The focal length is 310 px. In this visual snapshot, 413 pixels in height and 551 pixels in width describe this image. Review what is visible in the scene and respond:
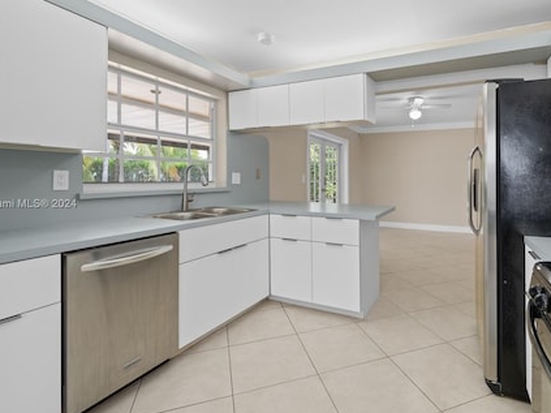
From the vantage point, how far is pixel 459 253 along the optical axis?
4.61 m

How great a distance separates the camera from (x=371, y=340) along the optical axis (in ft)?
7.17

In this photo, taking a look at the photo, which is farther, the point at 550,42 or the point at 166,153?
the point at 166,153

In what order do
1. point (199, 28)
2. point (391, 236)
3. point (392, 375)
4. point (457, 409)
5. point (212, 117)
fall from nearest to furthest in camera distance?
1. point (457, 409)
2. point (392, 375)
3. point (199, 28)
4. point (212, 117)
5. point (391, 236)

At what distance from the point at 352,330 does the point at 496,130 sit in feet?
5.63

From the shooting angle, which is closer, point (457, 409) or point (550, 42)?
point (457, 409)

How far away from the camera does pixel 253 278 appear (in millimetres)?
2760

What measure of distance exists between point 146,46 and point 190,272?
5.33 ft

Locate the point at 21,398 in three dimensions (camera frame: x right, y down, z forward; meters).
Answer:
(-0.98, 0.76, 1.44)

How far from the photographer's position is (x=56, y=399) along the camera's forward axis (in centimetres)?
155

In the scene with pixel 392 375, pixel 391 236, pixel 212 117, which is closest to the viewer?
pixel 392 375

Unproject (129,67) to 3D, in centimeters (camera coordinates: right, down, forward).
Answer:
(-108, -108, 264)

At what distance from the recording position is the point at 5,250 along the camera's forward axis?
1.41m

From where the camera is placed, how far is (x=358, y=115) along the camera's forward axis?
108 inches

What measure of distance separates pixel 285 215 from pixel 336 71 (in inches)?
55.4

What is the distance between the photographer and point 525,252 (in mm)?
1401

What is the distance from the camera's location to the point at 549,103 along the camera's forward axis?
4.46ft

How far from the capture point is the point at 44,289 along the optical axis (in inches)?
59.0

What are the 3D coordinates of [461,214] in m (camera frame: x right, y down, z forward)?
(4.16, 0.18, 6.35)

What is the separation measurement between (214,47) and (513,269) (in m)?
3.15

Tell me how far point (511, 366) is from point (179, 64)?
3.10 meters

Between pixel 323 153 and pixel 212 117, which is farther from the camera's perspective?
pixel 323 153

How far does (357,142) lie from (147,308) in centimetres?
641
